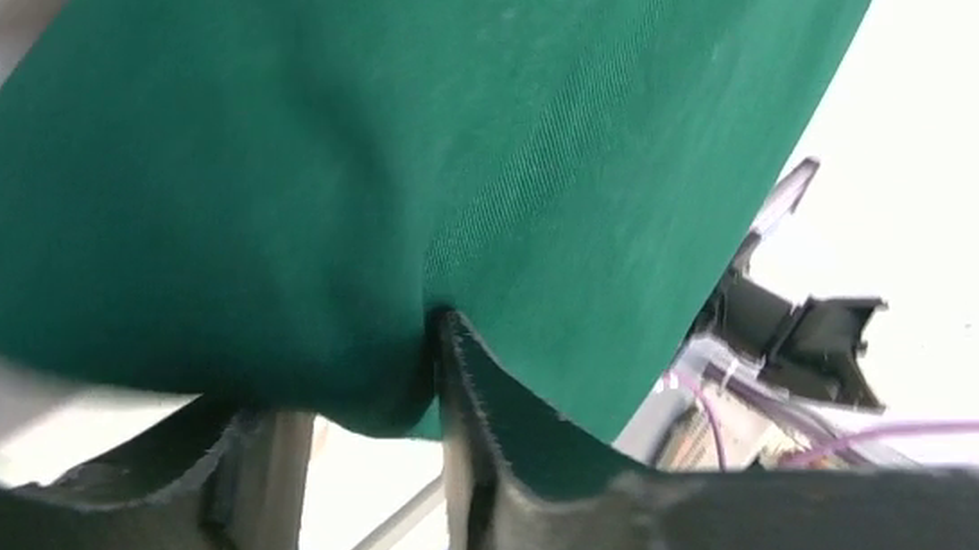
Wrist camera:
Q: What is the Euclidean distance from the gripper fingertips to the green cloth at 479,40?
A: Around 6.1 cm.
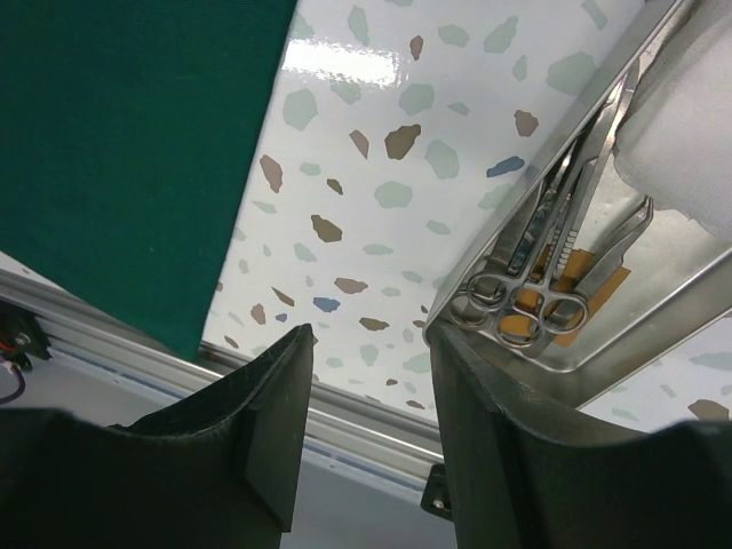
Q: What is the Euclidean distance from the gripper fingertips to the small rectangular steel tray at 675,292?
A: Around 14.2 cm.
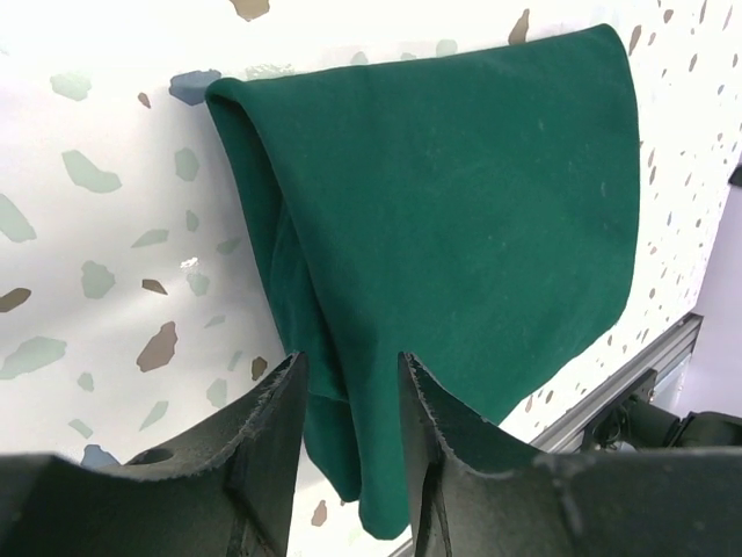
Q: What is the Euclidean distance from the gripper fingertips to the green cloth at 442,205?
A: Around 7.9 cm.
